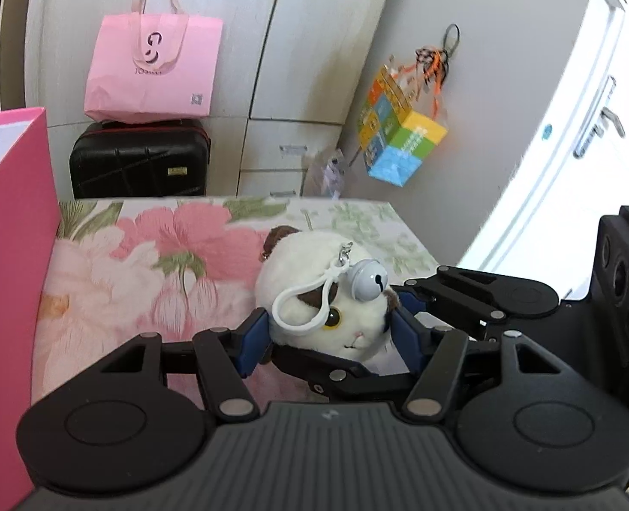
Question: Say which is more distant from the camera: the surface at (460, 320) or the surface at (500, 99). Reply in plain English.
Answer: The more distant is the surface at (500, 99).

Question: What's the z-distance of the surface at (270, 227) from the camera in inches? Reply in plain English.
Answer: Roughly 12.2 inches from the viewpoint.

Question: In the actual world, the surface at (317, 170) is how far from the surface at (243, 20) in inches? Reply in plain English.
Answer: roughly 21.9 inches

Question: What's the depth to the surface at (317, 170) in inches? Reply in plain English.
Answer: Close to 41.9 inches.

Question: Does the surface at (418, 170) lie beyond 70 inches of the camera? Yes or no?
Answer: no

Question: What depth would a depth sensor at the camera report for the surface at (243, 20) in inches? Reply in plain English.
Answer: Close to 26.0 inches.

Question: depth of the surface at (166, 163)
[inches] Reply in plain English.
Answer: It's about 25.6 inches away.

